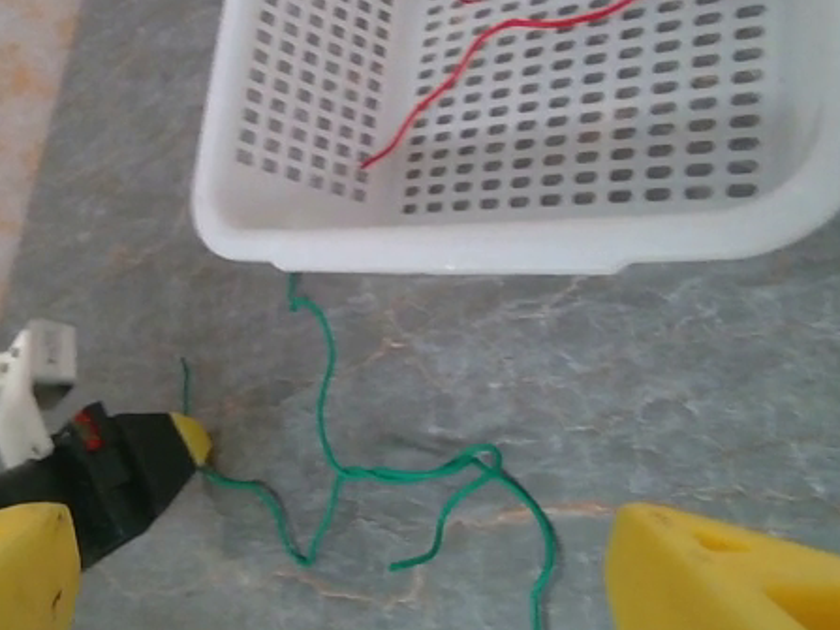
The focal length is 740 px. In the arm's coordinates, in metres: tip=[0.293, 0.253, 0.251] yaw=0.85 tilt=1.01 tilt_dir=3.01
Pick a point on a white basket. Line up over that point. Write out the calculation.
White basket: pixel (700, 126)
Going straight down, the gripper lands at: (768, 520)
Offset right in the picture: about 0.000 m
Offset up in the picture: about 0.154 m
Picture right, in the arm's axes = (cos(yaw), sin(yaw)) = (cos(0.85), sin(0.85)) = (0.660, 0.751)
Picture up, in the arm's axes = (-sin(yaw), cos(yaw)) = (-0.751, 0.660)
Move = offset right * picture right + offset up * picture up = 0.000 * (0.660, 0.751) + 0.154 * (-0.751, 0.660) = (-0.116, 0.102) m
Goal = tip + move = (0.293, 0.253) + (-0.116, 0.102) = (0.177, 0.355) m
Length of the move = sqrt((-0.116)^2 + 0.102^2) = 0.154 m
Lined up to begin with (within 0.02 m)? 0.154 >= 0.02, so no
